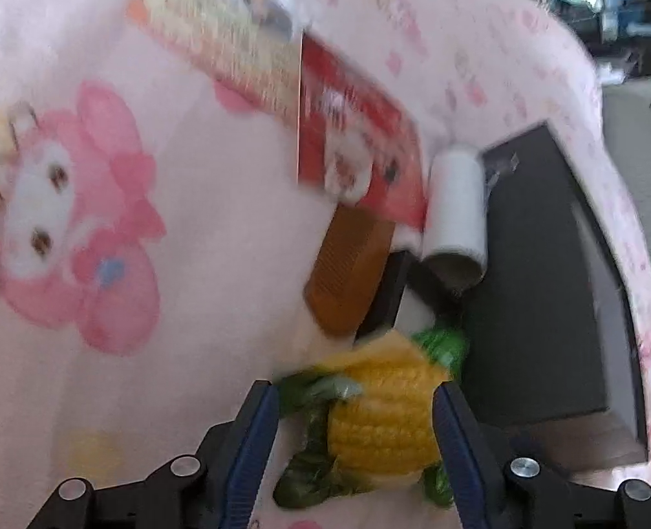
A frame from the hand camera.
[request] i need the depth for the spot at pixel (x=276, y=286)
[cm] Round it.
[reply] ~16 cm
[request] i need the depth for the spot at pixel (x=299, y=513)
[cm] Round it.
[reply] ~13 cm
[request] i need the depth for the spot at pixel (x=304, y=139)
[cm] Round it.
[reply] ~18 cm
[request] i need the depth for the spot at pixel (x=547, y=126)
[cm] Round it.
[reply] ~27 cm
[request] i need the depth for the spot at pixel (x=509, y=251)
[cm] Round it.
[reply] ~24 cm
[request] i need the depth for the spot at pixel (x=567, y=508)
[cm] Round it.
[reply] ~5 cm
